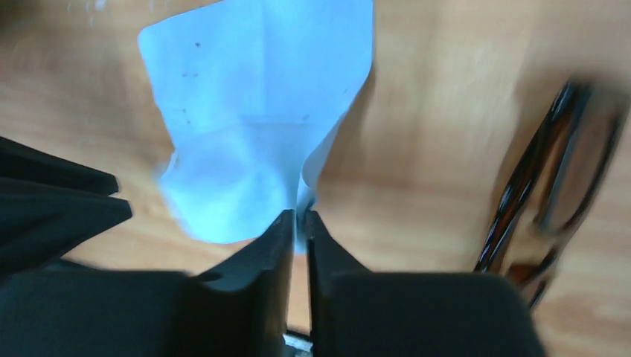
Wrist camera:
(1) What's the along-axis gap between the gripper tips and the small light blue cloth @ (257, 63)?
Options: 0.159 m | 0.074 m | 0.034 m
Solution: 0.074 m
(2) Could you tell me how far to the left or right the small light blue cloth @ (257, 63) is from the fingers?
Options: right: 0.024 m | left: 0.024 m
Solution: left: 0.024 m
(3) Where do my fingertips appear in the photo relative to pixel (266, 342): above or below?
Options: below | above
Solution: above
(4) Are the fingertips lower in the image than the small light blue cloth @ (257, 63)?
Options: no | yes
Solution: yes
